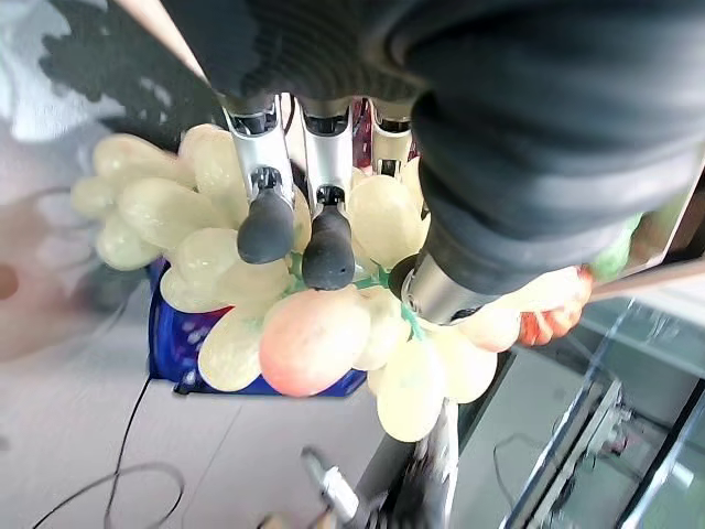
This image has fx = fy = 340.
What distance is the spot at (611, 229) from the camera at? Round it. 2 in
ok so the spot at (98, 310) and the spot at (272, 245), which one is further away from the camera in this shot the spot at (98, 310)
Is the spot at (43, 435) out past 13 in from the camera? yes
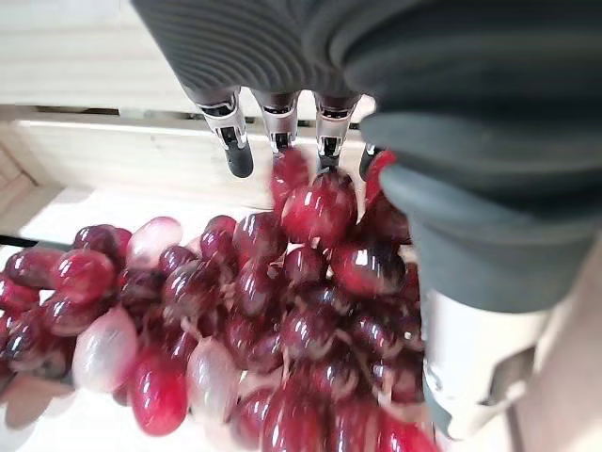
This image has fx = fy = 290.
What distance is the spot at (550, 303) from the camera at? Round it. 2 in
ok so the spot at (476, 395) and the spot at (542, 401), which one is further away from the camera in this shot the spot at (542, 401)
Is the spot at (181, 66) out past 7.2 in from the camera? no
